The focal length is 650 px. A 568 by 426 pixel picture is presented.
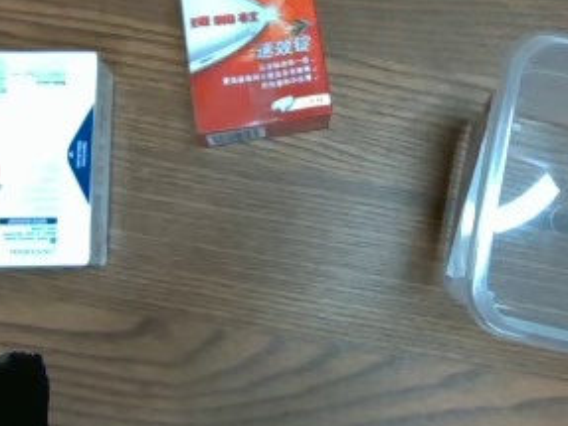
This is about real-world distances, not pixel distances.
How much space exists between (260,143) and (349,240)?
73 mm

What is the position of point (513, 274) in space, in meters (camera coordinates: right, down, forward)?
(0.128, 0.034, 0.350)

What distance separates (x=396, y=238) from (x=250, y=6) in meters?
0.148

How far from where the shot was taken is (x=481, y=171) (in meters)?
0.261

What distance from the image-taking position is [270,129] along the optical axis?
13.53 inches

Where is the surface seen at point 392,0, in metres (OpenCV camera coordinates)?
(0.065, -0.125, 0.367)

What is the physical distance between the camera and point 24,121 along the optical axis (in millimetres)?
327

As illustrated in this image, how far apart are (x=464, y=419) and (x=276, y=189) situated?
0.160 m

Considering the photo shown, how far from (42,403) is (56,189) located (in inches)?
9.28

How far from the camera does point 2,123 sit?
327mm

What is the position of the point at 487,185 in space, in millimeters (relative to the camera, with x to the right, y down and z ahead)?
(84, -11, 258)

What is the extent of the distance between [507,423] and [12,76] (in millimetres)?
312

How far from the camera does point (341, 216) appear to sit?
1.166ft

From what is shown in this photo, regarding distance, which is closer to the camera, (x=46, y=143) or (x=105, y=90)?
(x=46, y=143)

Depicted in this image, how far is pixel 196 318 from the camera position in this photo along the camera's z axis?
35.2 cm

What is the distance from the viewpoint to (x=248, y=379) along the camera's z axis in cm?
34.8

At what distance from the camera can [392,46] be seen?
0.365 meters

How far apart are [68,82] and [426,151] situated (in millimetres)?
193

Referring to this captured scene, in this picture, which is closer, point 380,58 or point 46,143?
point 46,143

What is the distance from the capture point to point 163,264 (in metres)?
0.355
